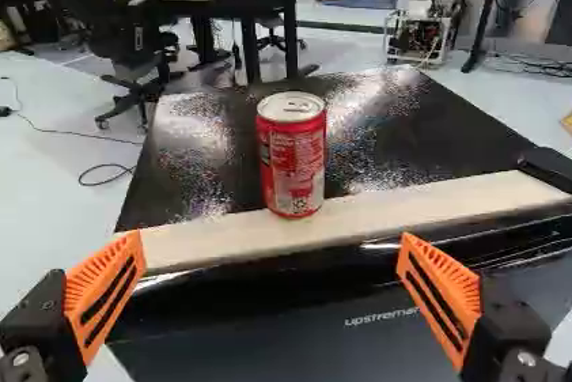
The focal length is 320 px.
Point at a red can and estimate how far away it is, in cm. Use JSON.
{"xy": [291, 117], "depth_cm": 24.5}
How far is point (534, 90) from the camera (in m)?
2.32
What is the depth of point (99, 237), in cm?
140.0
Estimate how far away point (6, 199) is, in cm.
168.0
